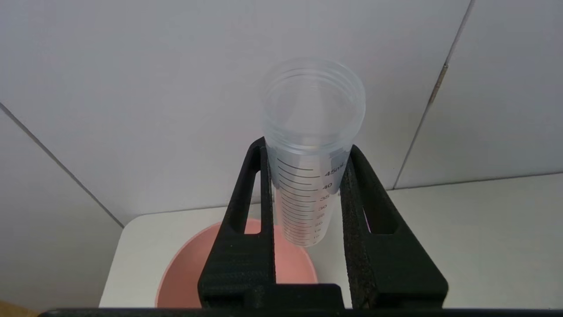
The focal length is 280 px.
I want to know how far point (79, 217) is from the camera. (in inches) 15.4 inches
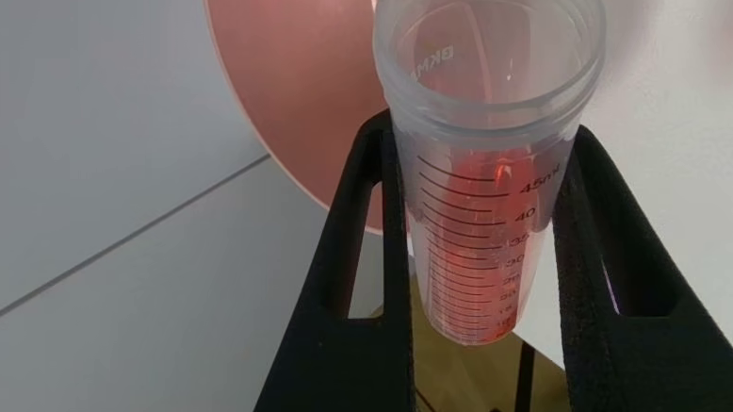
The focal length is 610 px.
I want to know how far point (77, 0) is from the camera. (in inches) 11.4 inches
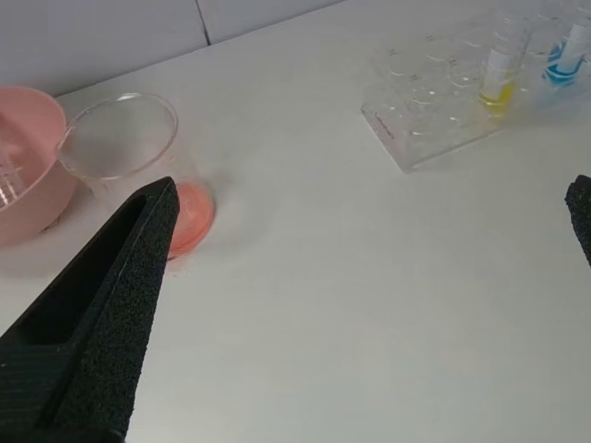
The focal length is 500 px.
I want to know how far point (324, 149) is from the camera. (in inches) 17.8 inches
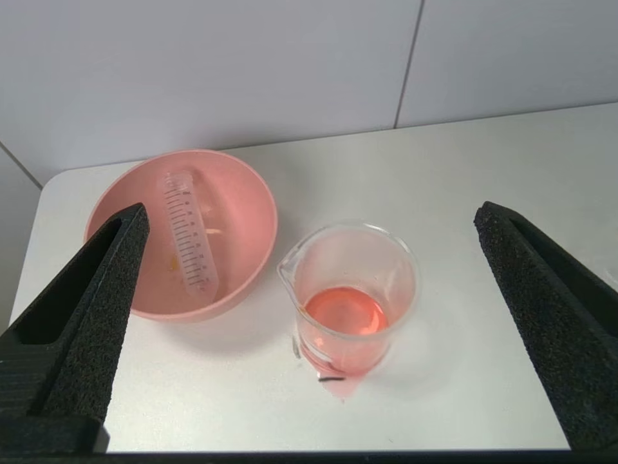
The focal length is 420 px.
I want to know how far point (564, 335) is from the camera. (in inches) 3.3 inches
